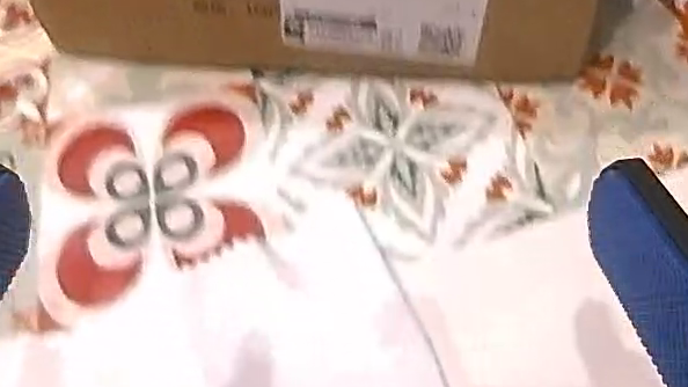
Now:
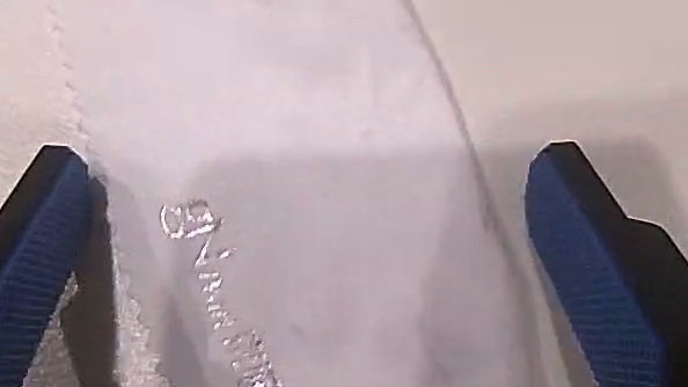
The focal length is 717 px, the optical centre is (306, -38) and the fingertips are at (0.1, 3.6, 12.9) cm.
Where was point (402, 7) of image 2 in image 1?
[403, 302]
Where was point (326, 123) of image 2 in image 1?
[359, 379]
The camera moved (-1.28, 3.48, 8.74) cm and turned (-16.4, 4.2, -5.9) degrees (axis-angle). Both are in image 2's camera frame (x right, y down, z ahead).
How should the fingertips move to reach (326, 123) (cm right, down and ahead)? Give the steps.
Same point in image 1: (359, 379)
Lens distortion: noticeable, but triangulation still works here
With the camera's turn undone = (359, 379) rotated by (16.4, -4.2, 5.9) degrees = (275, 138)
Parallax in x = 275 - 326 = -51 px
Pixels from centre = 275 - 306 = -31 px
Depth = (focal length * move right - pixels from centre * move ahead) / parallax = (717 * (-1.28) - (-31) * 8.74) / (-51) = (-917.76 - (-270.94)) / (-51) = -646.82 / (-51) = 12.7 cm
Right of the camera = (x - centre x) * depth / focal length = (326 - 306) * 12.7 / 717 = 0.4 cm
Down from the camera = (y - centre y) * depth / focal length = (123 - (-38)) * 12.7 / 717 = 2.9 cm
From the fingertips = (right, down, depth) - fingertips = (0.4, 2.9, 12.7) - (0.1, 3.6, 12.9) = (0.3, -0.7, -0.2) cm
Between the fingers? yes
